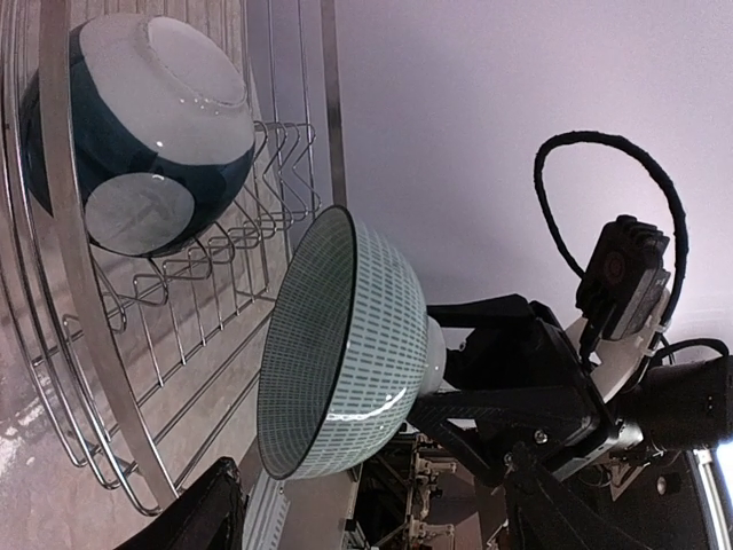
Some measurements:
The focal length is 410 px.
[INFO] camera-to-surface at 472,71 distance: 44.7 centimeters
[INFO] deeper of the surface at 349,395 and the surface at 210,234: the surface at 210,234
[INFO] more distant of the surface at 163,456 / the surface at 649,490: the surface at 649,490
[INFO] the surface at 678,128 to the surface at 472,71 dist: 31.1 centimeters
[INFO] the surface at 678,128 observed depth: 42.5 centimeters
